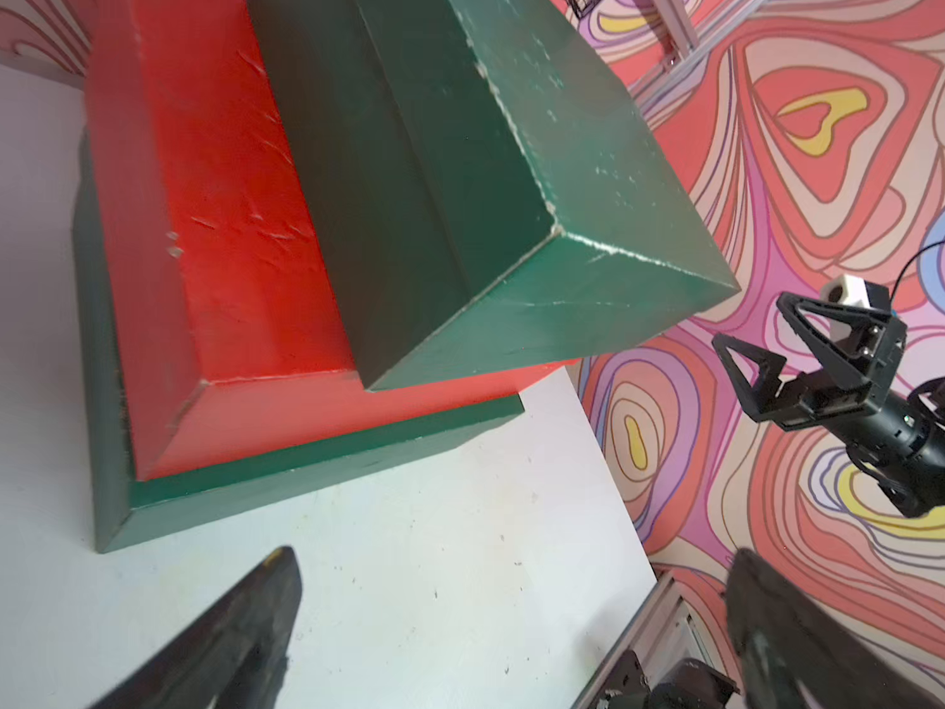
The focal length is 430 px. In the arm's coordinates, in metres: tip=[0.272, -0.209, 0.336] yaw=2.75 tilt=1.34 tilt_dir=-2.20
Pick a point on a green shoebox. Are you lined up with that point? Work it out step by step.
Green shoebox: at (514, 238)
Spot straight below the gripper: (128, 697)
Error right in the picture ≈ -0.017 m, after correcting for the viewing angle (in raw pixels, the point is right of the landing spot)
Error up in the picture ≈ 0.083 m
Picture right, in the arm's axes = (cos(yaw), sin(yaw)) = (cos(2.75), sin(2.75)) = (-0.924, 0.382)
Picture up, in the arm's axes = (-sin(yaw), cos(yaw)) = (-0.382, -0.924)
Move = error right × picture right + error up × picture up = -0.017 × (-0.924, 0.382) + 0.083 × (-0.382, -0.924) = (-0.016, -0.083) m
Target = tip + move = (0.272, -0.209) + (-0.016, -0.083) = (0.256, -0.292) m
Distance to move = √((-0.016)² + (-0.083)²) = 0.085 m
Lined up (within 0.02 m)? 0.085 ≥ 0.02, so no
